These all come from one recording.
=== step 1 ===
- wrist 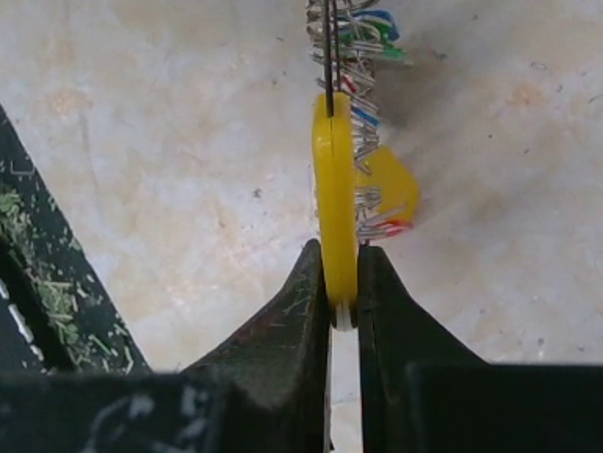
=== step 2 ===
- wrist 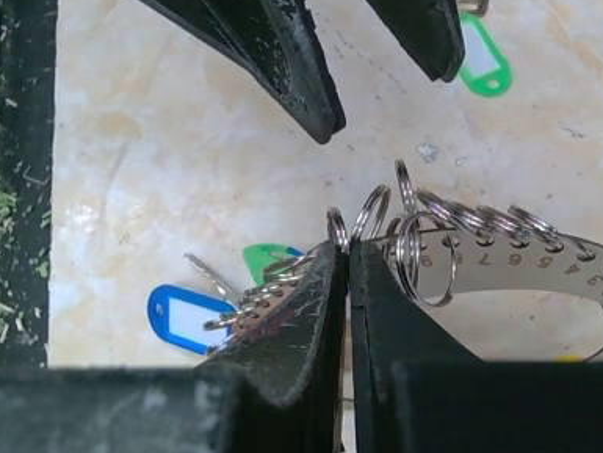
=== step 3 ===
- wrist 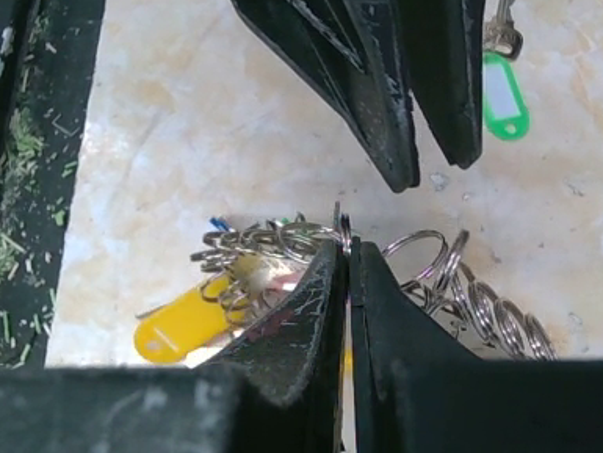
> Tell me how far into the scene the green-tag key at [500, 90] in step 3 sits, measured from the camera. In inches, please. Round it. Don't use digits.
Twelve inches
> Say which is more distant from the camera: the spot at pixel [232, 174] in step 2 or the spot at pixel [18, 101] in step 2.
The spot at pixel [18, 101] in step 2
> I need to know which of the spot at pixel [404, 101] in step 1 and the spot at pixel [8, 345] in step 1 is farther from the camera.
The spot at pixel [8, 345] in step 1
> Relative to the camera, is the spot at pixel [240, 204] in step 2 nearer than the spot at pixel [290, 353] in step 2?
No
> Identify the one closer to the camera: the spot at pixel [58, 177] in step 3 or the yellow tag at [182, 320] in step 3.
The yellow tag at [182, 320] in step 3
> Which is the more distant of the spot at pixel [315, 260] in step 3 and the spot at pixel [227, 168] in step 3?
The spot at pixel [227, 168] in step 3
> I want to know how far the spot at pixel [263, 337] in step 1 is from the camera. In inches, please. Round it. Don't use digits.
Four inches
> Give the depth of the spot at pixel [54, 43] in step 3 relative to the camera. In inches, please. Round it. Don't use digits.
Thirteen inches
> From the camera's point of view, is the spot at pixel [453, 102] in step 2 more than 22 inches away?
No
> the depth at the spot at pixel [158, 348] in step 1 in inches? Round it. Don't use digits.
Twelve inches
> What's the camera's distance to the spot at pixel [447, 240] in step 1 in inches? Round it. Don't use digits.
Ten inches
